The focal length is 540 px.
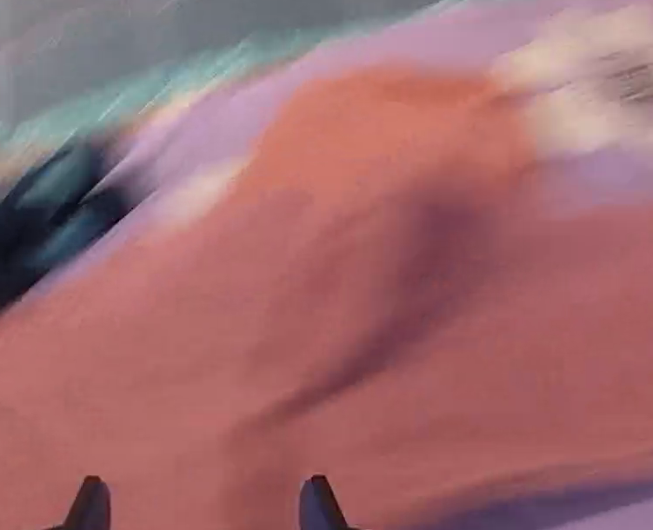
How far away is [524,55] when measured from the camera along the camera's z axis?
0.456 meters

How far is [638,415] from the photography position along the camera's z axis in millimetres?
155

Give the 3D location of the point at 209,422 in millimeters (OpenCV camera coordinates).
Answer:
(-45, 62, 200)

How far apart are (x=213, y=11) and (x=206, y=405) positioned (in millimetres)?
729

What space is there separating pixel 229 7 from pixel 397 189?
0.627m

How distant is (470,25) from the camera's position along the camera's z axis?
51.8 cm

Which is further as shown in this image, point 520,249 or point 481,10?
point 481,10

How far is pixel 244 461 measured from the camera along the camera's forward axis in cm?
18.2

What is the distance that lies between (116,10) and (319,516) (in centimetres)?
88.7

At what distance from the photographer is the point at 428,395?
18.1 cm

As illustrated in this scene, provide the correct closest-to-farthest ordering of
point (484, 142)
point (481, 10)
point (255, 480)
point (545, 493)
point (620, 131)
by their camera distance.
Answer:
point (545, 493) < point (255, 480) < point (484, 142) < point (620, 131) < point (481, 10)

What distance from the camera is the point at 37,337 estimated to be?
0.276 metres

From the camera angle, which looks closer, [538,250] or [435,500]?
[435,500]

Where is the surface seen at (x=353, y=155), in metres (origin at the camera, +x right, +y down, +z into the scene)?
(0.019, -0.070, 0.339)

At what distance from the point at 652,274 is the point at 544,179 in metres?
0.087

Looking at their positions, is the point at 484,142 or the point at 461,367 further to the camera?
the point at 484,142

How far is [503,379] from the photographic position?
7.03 inches

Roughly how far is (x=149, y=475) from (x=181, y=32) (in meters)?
0.745

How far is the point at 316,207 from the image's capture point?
28.5 cm

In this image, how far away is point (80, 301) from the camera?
0.290 metres

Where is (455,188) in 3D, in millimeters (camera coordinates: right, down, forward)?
(68, -41, 275)

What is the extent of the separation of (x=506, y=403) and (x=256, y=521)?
0.307 feet

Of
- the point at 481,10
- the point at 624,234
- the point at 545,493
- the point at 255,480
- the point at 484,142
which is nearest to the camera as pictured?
the point at 545,493
